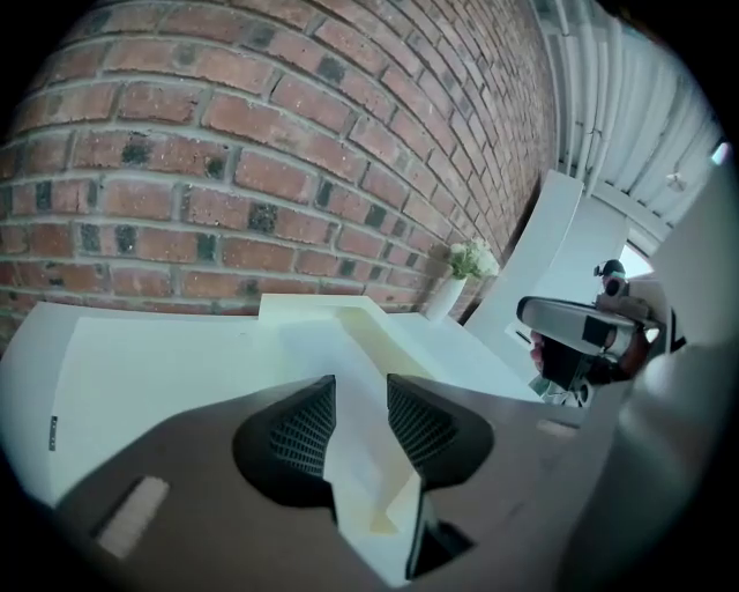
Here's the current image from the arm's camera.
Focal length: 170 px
Query: what's the real distance the spot at pixel (378,322) to the spot at pixel (255,343)
Report lengths in centimetres. Number only.
Result: 21.5
Query: How far is the spot at pixel (509,268) located from the spot at pixel (462,257) in centimetres? Number only.
Result: 84.1
Query: Give me the depth of the spot at pixel (378,322). Report lengths in centimetres. Number only.
Result: 33.1
Query: Could you estimate how far the spot at pixel (263,365) is from the camera in centimetres? Number only.
Result: 21.1
